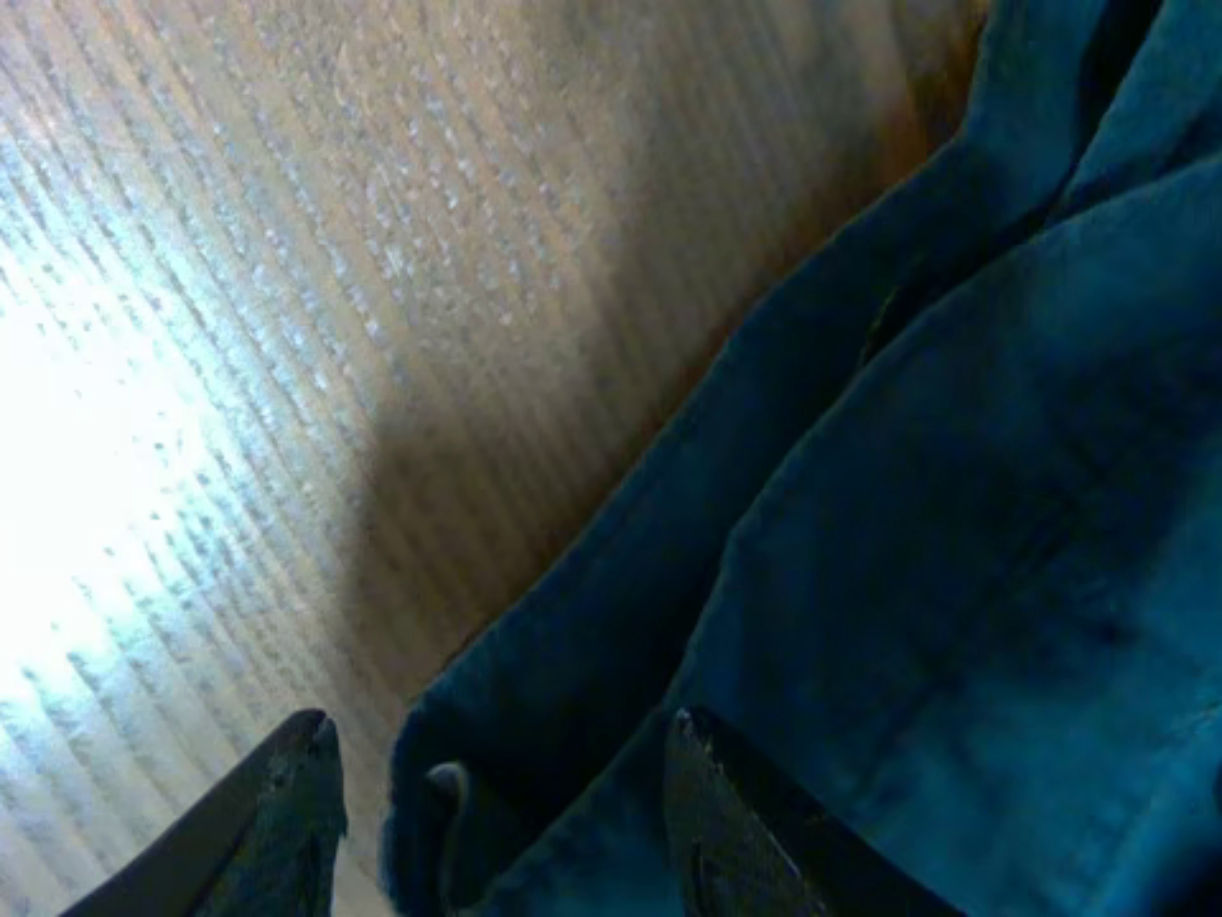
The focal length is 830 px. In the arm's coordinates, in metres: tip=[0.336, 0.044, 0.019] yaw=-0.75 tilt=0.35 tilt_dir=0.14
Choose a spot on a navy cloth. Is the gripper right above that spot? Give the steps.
Navy cloth: pixel (943, 559)
Where the gripper would land: (454, 647)
Error right in the picture ≈ 0.073 m
Error up in the picture ≈ 0.014 m
Picture right, in the arm's axes = (cos(yaw), sin(yaw)) = (cos(-0.75), sin(-0.75)) = (0.732, -0.682)
Picture up, in the arm's axes = (-sin(yaw), cos(yaw)) = (0.682, 0.732)
Move = error right × picture right + error up × picture up = 0.073 × (0.732, -0.682) + 0.014 × (0.682, 0.732) = (0.063, -0.040) m
New position = tip + move = (0.336, 0.044) + (0.063, -0.040) = (0.399, 0.004) m
Distance to move = √(0.063² + (-0.040)²) = 0.075 m
Lined up (within 0.02 m)? 0.075 ≥ 0.02, so no
